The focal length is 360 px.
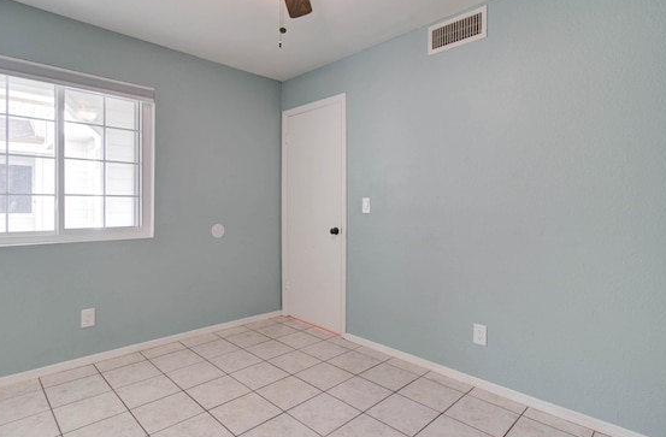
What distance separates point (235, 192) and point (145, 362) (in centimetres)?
164

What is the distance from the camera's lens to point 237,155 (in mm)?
3462

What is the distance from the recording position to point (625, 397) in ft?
6.24

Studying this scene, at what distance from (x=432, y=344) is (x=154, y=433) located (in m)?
1.83

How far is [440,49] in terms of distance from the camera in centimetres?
256

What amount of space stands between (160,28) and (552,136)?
8.90 feet

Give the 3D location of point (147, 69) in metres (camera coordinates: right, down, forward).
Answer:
(-1.49, -1.20, 2.82)

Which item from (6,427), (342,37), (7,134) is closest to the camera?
(6,427)

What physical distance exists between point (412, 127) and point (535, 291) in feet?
4.51

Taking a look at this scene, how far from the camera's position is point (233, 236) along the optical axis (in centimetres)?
345

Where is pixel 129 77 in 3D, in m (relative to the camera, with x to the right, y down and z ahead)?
(-1.59, -1.10, 2.73)

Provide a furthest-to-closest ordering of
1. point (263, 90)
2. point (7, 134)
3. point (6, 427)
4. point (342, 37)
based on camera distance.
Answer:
point (263, 90), point (342, 37), point (7, 134), point (6, 427)

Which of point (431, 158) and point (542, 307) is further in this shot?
point (431, 158)

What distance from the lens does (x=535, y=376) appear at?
2.18 metres

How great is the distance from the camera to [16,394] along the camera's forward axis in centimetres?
211

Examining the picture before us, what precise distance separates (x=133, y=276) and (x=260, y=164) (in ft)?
5.19

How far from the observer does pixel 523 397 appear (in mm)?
2206

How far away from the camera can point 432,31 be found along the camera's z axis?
8.48ft

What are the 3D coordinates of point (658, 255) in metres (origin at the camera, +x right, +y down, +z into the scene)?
(1.55, 0.18, 1.82)

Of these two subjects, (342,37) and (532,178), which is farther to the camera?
(342,37)

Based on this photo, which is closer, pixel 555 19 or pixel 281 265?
pixel 555 19

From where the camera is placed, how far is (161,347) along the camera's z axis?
9.54 feet

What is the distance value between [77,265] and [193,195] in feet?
3.37
